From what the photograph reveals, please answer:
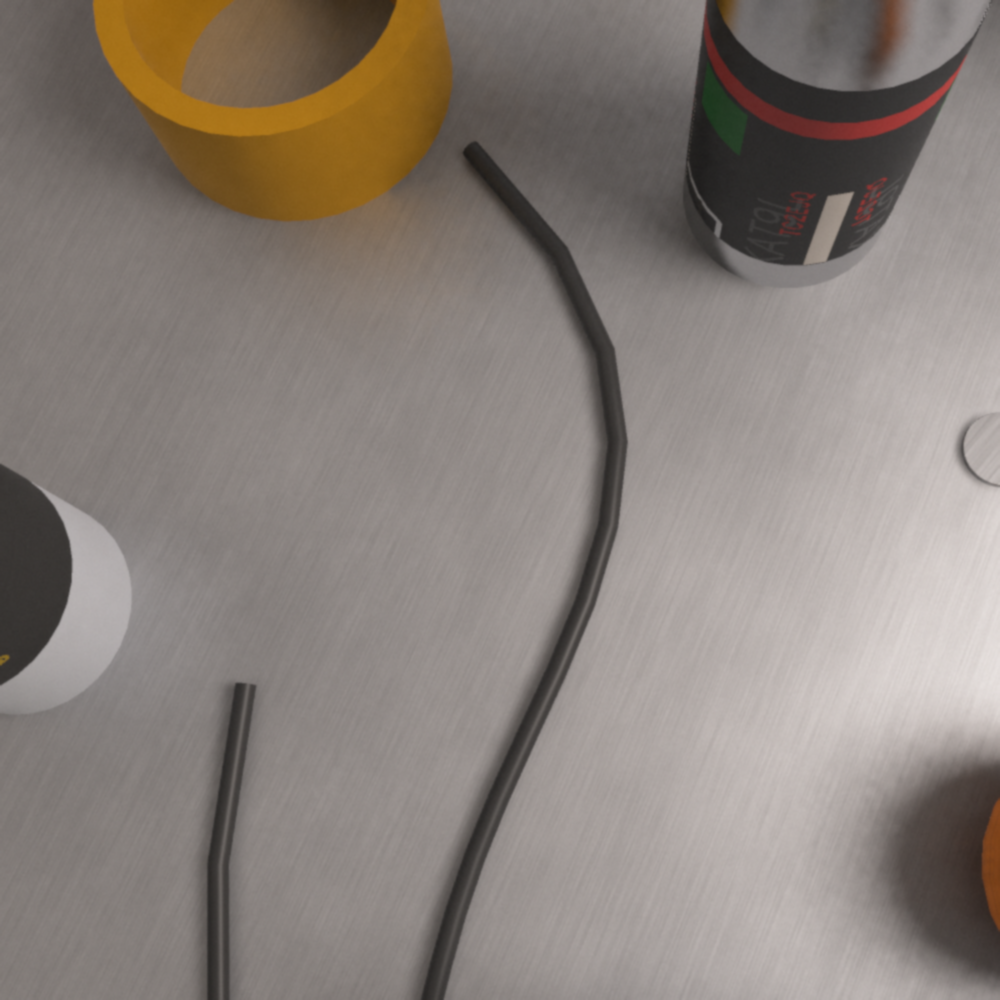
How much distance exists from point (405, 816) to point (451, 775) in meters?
0.016

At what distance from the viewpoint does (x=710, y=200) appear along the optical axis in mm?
329

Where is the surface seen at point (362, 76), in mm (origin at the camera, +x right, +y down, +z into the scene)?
(-36, -110, 325)

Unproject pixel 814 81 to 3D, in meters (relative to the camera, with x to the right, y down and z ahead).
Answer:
(0.064, -0.086, 0.256)

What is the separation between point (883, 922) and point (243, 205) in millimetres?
262

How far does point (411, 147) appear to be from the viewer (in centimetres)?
36.2

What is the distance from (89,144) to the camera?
0.382 metres

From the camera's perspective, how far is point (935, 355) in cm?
34.4

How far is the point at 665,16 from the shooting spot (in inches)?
14.84

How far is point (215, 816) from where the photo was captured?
32.4 centimetres

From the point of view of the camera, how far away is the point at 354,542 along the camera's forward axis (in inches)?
13.56

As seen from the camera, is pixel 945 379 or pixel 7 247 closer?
pixel 945 379

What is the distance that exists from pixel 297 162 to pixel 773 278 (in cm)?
13.5

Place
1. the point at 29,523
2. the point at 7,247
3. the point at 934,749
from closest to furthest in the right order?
1. the point at 29,523
2. the point at 934,749
3. the point at 7,247

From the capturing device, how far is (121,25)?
0.335m

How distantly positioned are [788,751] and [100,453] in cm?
20.7

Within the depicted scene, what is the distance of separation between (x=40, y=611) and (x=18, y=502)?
0.088 ft

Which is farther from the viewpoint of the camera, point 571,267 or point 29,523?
point 571,267

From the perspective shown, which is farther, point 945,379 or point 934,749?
point 945,379

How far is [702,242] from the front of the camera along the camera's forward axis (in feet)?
1.162

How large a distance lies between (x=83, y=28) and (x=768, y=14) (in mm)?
241

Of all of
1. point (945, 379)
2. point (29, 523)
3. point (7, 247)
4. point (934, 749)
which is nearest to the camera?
point (29, 523)

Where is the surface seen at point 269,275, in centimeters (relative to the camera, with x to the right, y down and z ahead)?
(-6.8, -6.6, 36.6)
